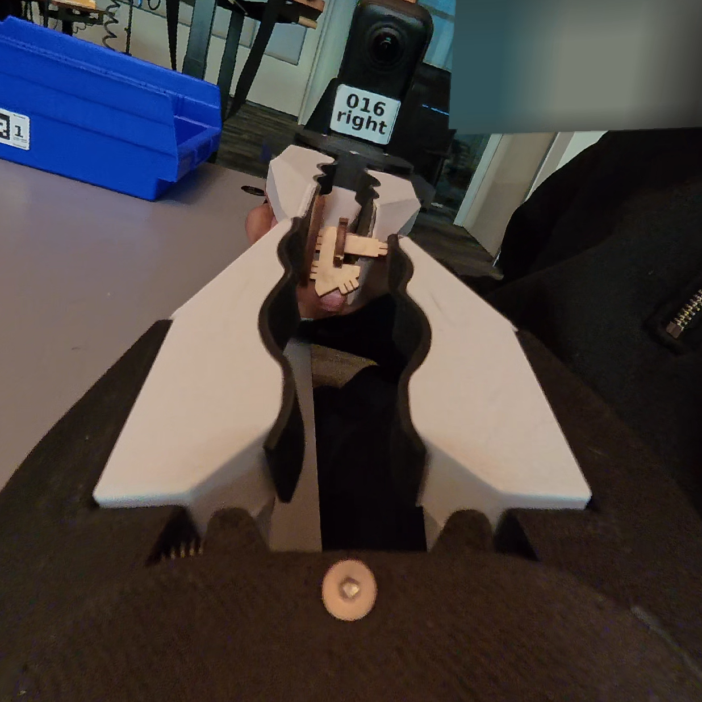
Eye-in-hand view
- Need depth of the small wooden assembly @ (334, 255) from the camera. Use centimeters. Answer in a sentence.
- Relative to the camera, the small wooden assembly @ (334, 255) sits at a depth of 14.3 cm.
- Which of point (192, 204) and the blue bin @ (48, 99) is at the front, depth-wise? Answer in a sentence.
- In the comparison between point (192, 204) and the blue bin @ (48, 99), the closer to the camera is the blue bin @ (48, 99).
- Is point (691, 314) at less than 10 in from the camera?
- yes
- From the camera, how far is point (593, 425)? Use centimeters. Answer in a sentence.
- The depth of point (593, 425) is 7.6 cm.
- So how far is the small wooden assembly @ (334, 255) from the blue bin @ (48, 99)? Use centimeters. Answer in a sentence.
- Taking depth into account, the small wooden assembly @ (334, 255) and the blue bin @ (48, 99) are 38.2 cm apart.
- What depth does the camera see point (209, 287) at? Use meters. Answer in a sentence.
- Point (209, 287) has a depth from the camera of 0.104 m.
